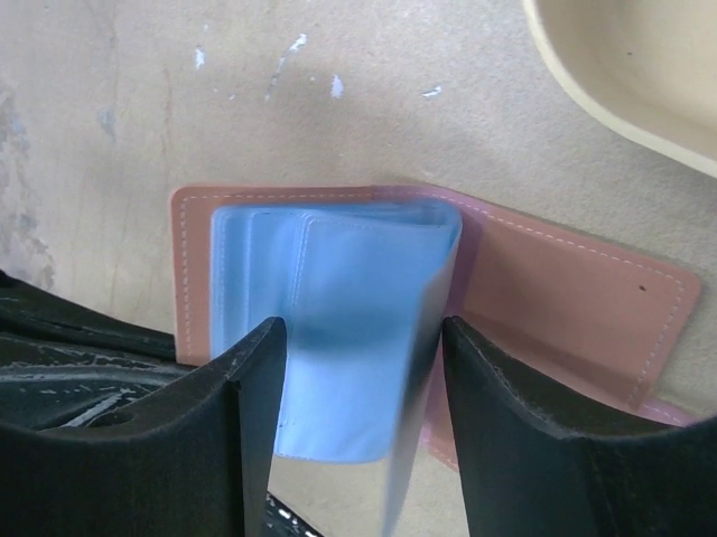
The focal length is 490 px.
which farther the point at (606,148) or the point at (552,292)	the point at (552,292)
the point at (513,378) distance from viewpoint	9.3 cm
the point at (552,292) to the point at (606,148) straight line	4.4 cm
viewer distance to the point at (198,236)	13.7 cm
the point at (346,349) camera depth	14.7 cm
